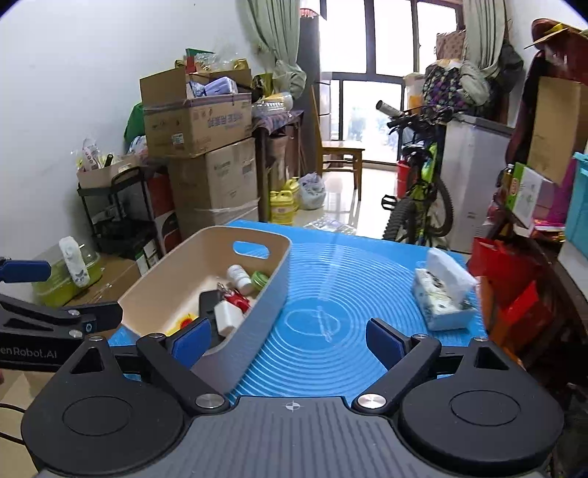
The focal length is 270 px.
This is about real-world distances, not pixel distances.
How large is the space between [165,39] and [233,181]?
1225 millimetres

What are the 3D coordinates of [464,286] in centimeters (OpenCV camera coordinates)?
(29.5, 4.7, 40.5)

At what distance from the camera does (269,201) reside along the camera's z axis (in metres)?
1.644

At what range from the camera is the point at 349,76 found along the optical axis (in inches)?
103.25

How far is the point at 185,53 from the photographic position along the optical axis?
4.745 ft

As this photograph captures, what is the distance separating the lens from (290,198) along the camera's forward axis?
1726 millimetres

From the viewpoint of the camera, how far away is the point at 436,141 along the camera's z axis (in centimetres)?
124.4

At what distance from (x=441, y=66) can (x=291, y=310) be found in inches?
87.31

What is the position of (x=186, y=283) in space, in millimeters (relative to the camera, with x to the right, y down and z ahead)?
(-211, 48, 512)

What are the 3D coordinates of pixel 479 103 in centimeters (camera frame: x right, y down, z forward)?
(130.1, -108.6, 135.7)

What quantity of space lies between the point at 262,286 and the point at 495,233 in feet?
3.961

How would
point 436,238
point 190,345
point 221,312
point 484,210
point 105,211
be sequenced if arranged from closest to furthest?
1. point 190,345
2. point 221,312
3. point 105,211
4. point 484,210
5. point 436,238

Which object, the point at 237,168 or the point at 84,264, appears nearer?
the point at 84,264

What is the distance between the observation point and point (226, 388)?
34.4 centimetres

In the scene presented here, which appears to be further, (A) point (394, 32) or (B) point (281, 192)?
(A) point (394, 32)

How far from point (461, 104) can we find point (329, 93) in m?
1.588

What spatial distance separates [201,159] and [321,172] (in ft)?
4.067

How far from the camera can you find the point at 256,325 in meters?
0.381

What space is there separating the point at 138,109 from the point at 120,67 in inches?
13.80

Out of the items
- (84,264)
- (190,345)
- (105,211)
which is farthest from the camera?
(105,211)

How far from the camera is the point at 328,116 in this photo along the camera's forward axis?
2.742 meters

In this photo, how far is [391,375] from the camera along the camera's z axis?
0.068 meters

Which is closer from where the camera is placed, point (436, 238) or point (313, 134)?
point (436, 238)
